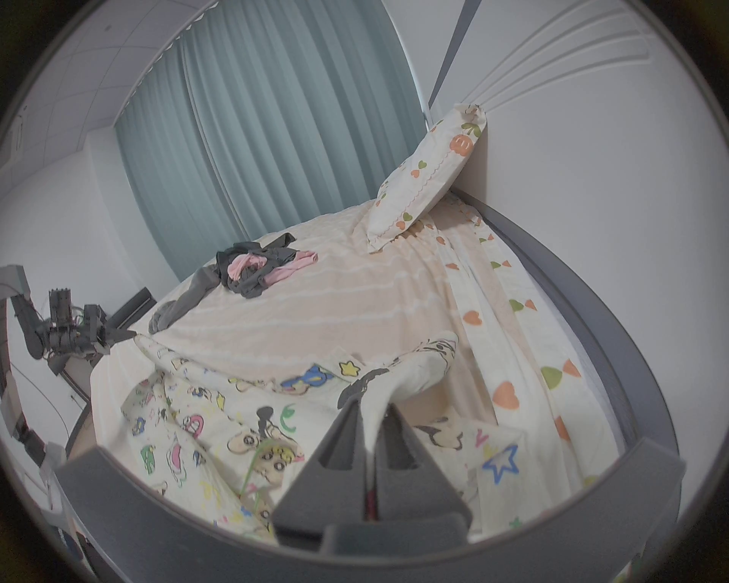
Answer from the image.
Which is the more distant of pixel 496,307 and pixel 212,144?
pixel 212,144

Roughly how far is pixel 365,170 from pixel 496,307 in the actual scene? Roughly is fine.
141cm

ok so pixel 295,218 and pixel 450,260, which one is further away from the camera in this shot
pixel 295,218

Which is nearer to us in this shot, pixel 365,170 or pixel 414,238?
pixel 414,238

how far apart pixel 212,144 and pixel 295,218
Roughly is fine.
103cm

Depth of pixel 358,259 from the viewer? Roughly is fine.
44cm

